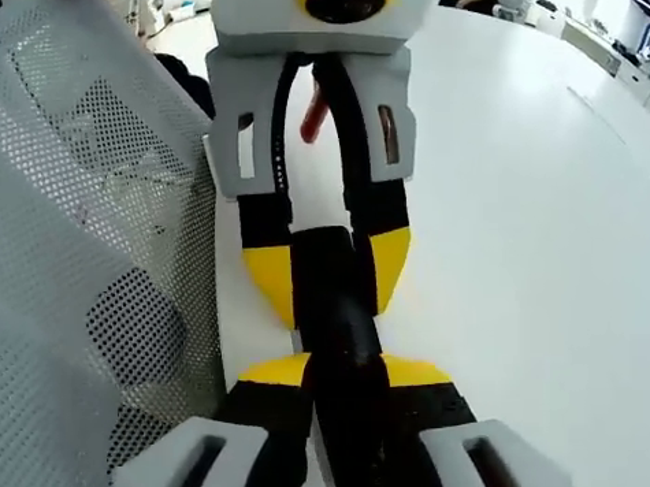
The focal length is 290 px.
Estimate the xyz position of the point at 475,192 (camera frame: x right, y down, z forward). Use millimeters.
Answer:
(117, -39, 200)

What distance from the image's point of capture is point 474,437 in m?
0.052

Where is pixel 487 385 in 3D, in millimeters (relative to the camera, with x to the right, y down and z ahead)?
(90, 83, 131)

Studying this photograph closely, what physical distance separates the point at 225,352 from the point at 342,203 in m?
0.122

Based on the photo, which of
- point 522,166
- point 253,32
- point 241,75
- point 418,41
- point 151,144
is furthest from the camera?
point 418,41

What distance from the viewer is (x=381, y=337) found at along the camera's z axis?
150 mm

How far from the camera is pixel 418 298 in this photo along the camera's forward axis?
16.0 cm

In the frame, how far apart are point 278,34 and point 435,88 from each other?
27.2cm

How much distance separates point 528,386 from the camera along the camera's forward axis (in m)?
0.126

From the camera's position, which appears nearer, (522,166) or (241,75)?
(241,75)

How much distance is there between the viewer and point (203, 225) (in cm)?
19.5

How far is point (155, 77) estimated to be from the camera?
0.163 metres

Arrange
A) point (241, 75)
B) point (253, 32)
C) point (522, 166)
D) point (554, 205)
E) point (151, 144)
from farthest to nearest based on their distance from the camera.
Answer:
point (522, 166), point (554, 205), point (151, 144), point (241, 75), point (253, 32)

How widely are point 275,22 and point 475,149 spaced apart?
219mm

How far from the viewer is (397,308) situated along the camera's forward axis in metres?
0.158

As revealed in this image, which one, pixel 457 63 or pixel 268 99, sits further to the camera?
pixel 457 63

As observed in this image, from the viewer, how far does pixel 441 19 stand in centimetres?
46.7

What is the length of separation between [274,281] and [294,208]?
0.248ft

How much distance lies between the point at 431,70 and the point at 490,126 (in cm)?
12.5

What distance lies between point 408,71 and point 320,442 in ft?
0.579

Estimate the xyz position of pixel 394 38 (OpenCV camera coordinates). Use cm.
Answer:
(2.5, -7.5, 8.5)

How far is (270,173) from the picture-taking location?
11.6cm

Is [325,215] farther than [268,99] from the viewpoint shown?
Yes
